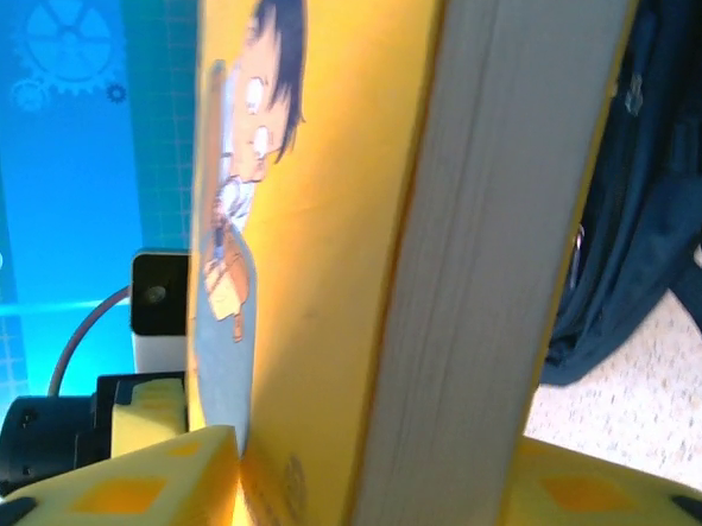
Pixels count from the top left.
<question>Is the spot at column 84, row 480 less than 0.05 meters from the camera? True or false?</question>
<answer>False.</answer>
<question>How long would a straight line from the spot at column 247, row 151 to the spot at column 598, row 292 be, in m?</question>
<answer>0.253 meters.</answer>
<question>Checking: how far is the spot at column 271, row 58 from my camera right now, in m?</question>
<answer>0.102 meters.</answer>
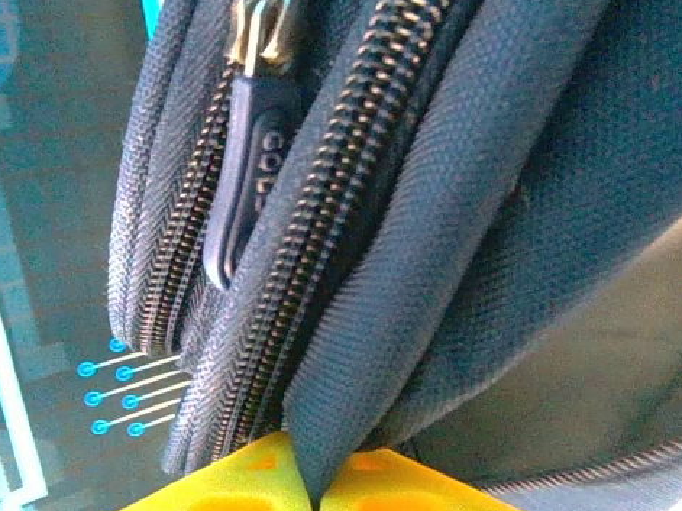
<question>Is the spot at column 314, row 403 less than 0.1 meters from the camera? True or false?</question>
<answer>True.</answer>
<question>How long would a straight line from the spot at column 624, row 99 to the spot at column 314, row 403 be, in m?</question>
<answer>0.046 meters.</answer>
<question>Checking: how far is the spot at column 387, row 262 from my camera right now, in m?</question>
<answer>0.061 meters.</answer>
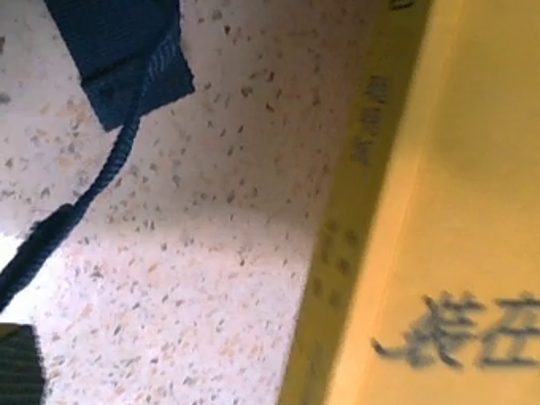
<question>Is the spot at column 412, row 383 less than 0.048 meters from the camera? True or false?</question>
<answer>False.</answer>
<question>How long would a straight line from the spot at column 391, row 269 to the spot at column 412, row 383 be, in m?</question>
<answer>0.023 meters.</answer>
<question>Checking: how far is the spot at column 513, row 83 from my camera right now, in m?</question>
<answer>0.105 meters.</answer>
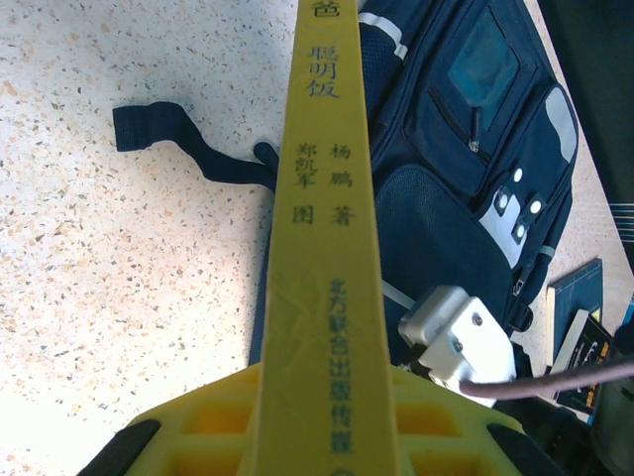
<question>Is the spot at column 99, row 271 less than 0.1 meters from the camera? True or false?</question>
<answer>False.</answer>
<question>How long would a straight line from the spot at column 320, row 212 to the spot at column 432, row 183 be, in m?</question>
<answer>0.280 meters.</answer>
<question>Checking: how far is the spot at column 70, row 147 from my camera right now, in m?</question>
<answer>0.215 meters.</answer>
